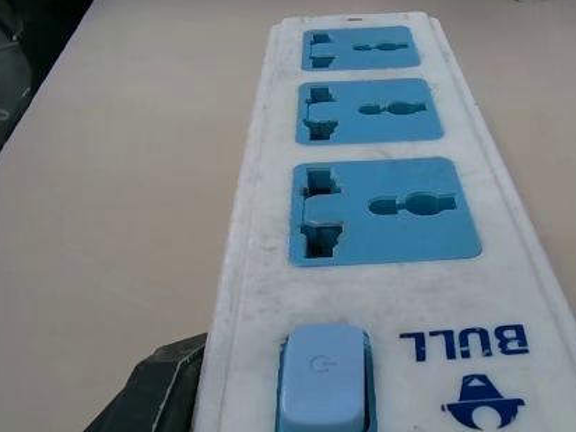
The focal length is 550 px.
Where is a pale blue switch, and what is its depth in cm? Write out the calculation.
Position in the image: (322, 385)
Edge pixels: (278, 386), (371, 386)
Size in the image = 371 - 278 = 93 px
Physical size ≈ 1.1 cm
Distance from the camera = focal length · physical size / size in the image = 550 · 1.1 / 93 = 6.5 cm
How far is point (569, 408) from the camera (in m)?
0.07
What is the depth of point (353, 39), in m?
0.16
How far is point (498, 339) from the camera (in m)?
0.08
